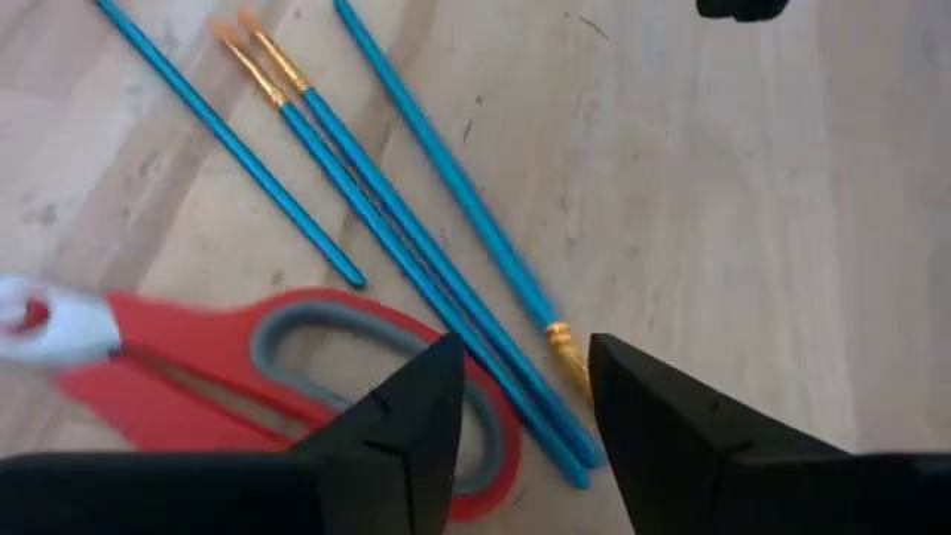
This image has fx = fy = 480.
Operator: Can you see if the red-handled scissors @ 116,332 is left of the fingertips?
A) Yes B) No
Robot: A)
